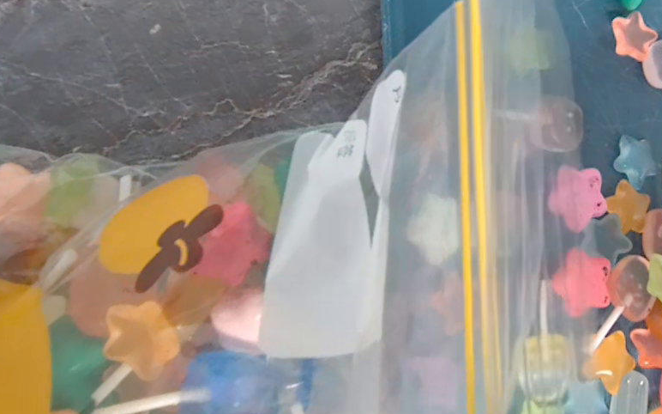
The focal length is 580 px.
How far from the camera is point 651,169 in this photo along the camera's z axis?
22.8 cm

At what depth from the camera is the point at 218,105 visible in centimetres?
21.9

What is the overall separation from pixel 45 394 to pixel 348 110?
0.384 feet

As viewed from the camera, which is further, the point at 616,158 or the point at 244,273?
the point at 616,158

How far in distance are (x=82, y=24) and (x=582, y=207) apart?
0.627 ft

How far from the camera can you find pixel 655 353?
22.0cm

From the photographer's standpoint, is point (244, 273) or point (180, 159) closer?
point (244, 273)

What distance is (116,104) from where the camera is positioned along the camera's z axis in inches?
8.52

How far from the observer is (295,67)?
0.729 feet

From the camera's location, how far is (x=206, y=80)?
0.219 metres

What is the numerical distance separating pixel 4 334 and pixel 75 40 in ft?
0.301

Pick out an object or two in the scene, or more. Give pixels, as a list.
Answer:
- clear ziploc bag (195,356)

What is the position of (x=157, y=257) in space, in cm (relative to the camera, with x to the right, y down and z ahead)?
(-4.3, 1.1, 17.4)

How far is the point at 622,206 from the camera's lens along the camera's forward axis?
8.84 inches

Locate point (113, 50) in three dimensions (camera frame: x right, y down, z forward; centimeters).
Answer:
(-6.9, -5.1, 21.7)

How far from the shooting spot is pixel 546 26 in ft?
0.726

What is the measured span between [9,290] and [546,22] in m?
0.195
